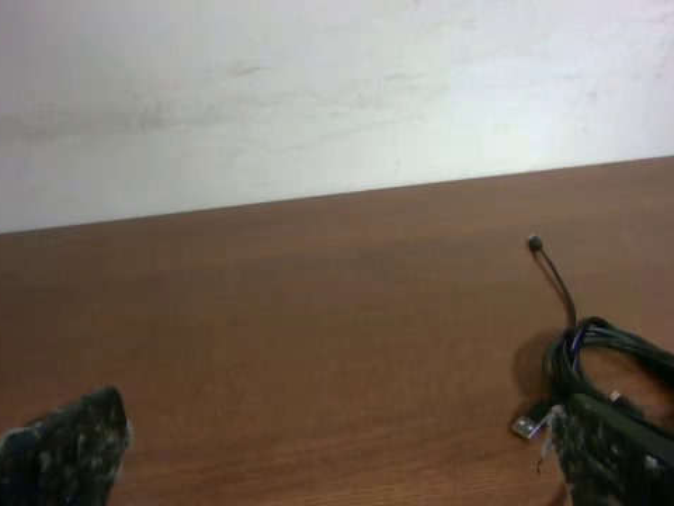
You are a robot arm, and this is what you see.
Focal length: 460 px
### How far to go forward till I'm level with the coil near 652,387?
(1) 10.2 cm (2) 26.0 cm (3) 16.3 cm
(3)

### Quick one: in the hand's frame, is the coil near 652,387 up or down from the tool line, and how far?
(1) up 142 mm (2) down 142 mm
(2)

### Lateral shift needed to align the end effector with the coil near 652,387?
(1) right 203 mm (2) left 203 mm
(1)

